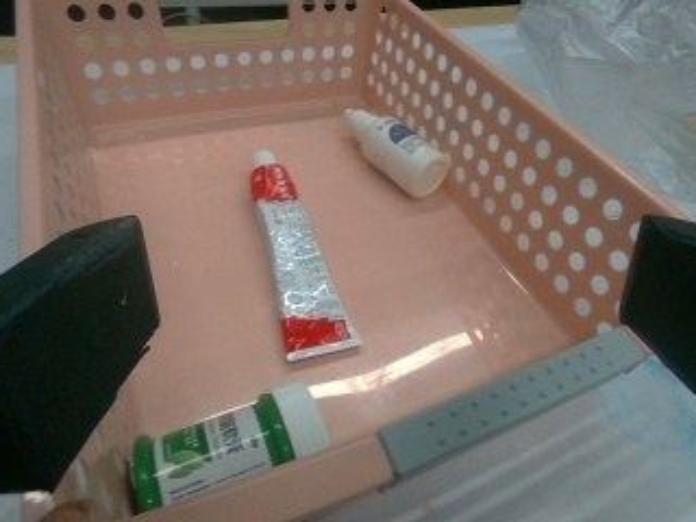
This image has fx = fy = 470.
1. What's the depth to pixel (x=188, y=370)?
Roughly 19.6 cm
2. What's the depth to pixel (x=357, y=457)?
Roughly 10.0 cm
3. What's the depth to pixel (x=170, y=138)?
Roughly 30.7 cm
